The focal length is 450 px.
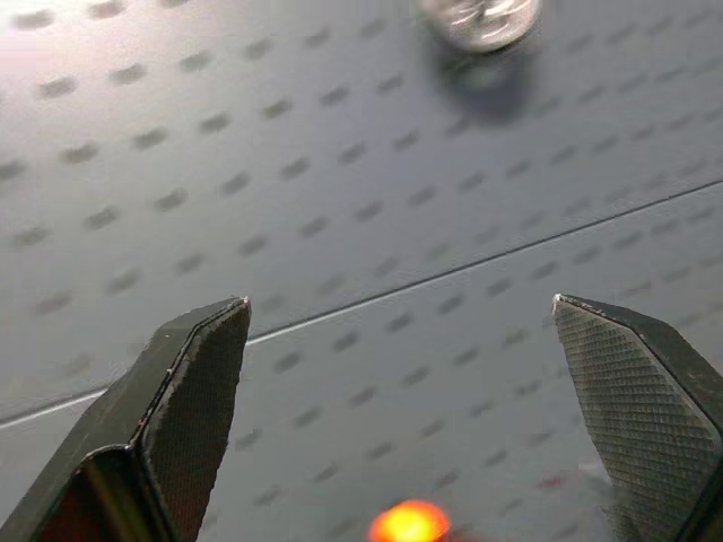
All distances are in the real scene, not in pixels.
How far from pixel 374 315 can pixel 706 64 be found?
0.235m

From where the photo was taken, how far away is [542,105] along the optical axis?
0.226m

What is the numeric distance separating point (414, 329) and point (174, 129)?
14.3cm

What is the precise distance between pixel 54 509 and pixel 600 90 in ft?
0.900

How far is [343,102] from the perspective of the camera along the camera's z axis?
0.672 ft

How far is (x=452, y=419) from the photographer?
0.231 metres

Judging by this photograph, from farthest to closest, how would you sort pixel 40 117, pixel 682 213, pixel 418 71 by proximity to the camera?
pixel 682 213 > pixel 418 71 > pixel 40 117

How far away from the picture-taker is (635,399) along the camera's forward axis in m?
0.074

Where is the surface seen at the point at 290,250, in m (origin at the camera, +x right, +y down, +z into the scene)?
(-0.031, -0.011, 0.204)

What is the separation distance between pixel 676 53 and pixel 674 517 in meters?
0.269

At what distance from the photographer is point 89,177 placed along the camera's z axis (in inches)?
7.23

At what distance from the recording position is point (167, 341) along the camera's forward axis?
75mm

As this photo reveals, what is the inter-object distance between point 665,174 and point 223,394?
0.882 ft

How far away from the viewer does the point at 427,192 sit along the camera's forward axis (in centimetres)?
21.7

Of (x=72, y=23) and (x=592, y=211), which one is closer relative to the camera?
(x=72, y=23)

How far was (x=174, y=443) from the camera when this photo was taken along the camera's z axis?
0.065 m

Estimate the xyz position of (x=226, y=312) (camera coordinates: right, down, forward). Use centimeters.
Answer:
(-2.7, 0.8, 9.0)

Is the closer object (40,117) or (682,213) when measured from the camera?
(40,117)

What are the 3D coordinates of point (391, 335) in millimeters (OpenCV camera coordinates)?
(16, 31, 220)

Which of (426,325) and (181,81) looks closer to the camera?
(181,81)

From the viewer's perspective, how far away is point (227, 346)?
8.8 cm

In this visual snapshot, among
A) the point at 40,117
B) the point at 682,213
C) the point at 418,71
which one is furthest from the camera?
the point at 682,213

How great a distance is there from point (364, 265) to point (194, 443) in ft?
0.482
